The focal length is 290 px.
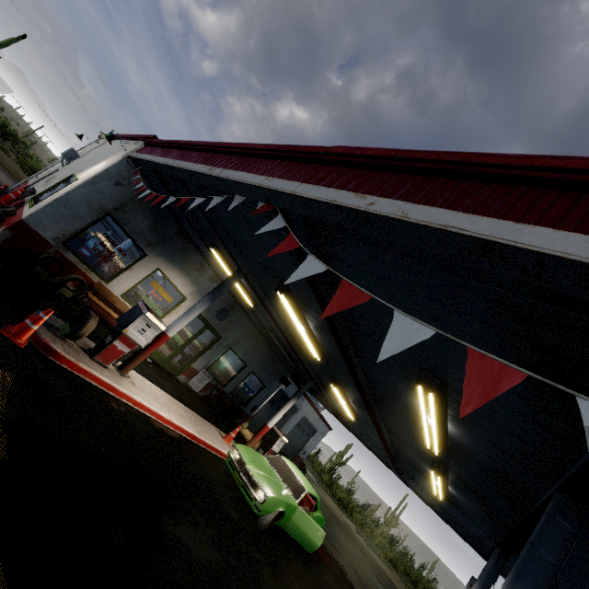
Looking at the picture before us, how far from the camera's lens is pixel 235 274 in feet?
26.8

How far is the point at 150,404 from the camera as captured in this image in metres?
7.27

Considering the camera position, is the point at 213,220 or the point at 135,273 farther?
the point at 135,273

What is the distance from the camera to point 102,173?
8.48 meters

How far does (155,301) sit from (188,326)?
71.4 inches

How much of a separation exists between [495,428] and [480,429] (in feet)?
1.24

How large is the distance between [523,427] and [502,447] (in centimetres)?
99

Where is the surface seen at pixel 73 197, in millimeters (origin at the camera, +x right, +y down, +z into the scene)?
(-6224, -2730, 8281)

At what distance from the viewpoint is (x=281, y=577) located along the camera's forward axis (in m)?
6.59

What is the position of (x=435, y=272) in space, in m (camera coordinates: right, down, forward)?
(1.30, -0.20, 2.71)

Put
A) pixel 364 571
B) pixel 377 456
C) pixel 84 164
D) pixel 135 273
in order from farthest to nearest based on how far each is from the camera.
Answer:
pixel 364 571 → pixel 377 456 → pixel 84 164 → pixel 135 273

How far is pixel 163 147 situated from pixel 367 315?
22.3ft

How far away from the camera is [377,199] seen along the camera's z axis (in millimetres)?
2430

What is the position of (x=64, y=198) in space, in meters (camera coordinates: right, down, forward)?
(-6.38, -2.67, 8.18)

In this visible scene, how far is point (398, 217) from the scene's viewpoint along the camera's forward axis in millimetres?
2166

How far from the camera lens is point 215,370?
13961 mm

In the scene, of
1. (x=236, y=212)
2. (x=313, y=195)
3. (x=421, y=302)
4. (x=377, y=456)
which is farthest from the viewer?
(x=377, y=456)

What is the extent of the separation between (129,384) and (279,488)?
15.9ft

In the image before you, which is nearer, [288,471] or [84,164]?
[288,471]

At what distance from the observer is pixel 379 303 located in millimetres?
3900

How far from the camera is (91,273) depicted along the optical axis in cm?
927

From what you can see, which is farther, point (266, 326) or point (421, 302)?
point (266, 326)

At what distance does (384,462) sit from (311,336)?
338 inches
